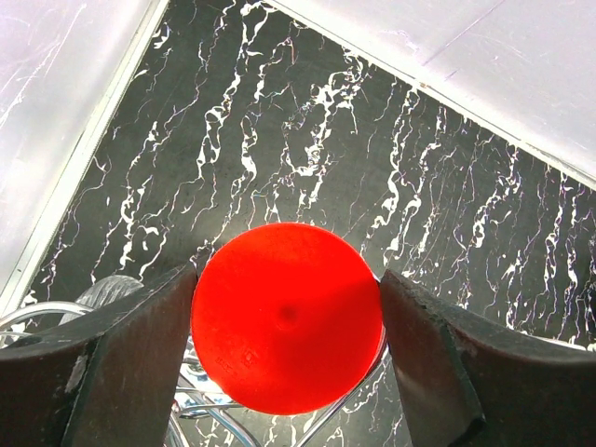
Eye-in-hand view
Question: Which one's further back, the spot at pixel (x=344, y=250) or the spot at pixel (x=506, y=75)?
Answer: the spot at pixel (x=506, y=75)

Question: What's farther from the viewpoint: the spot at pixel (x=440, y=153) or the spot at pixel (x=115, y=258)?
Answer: the spot at pixel (x=440, y=153)

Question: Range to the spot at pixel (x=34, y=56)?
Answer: 30 centimeters

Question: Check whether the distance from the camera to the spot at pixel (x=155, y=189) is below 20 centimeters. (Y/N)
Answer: N

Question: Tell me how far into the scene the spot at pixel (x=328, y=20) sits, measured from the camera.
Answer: 54 centimeters

